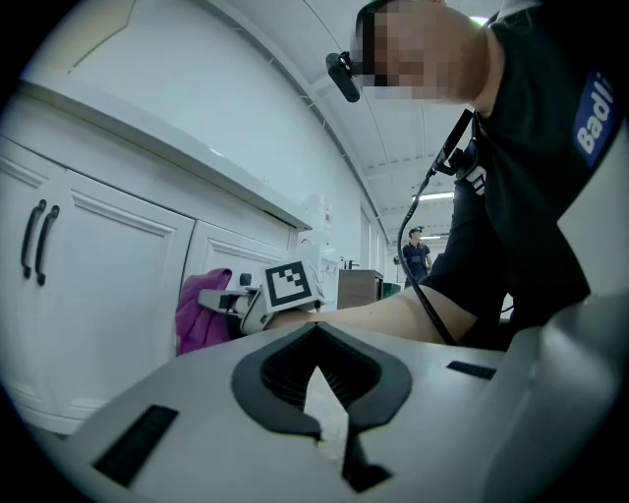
Of the spot at (259,237) and the spot at (204,300), the camera is farther from the spot at (259,237).
Between the spot at (190,335) and the spot at (328,189), the greater distance from the camera belongs to the spot at (328,189).
From the viewpoint of this photo, the spot at (214,222) is thirty centimetres away.
Out of the spot at (416,150) and the spot at (361,163), the one further from the camera is the spot at (361,163).
The distance separating the spot at (259,237) and the spot at (416,150) is roughly three hundred seventeen centimetres.
